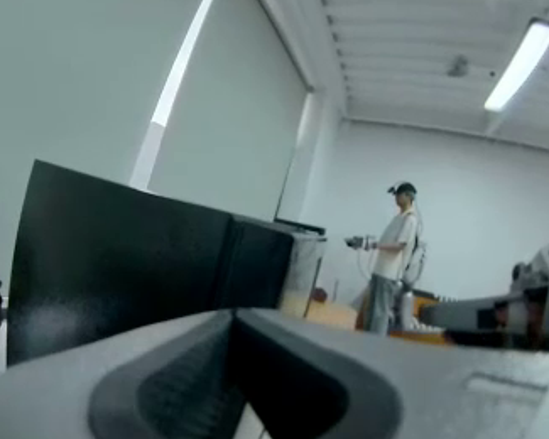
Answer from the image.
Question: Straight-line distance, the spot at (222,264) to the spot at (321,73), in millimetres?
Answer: About 3145 millimetres

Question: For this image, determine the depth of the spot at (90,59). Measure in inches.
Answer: About 26.6 inches

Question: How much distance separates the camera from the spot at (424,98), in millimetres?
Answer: About 3093 millimetres

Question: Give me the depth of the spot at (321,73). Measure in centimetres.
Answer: About 273.3 centimetres

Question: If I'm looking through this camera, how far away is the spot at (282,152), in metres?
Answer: About 2.594 metres

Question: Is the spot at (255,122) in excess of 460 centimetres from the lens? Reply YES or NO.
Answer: NO

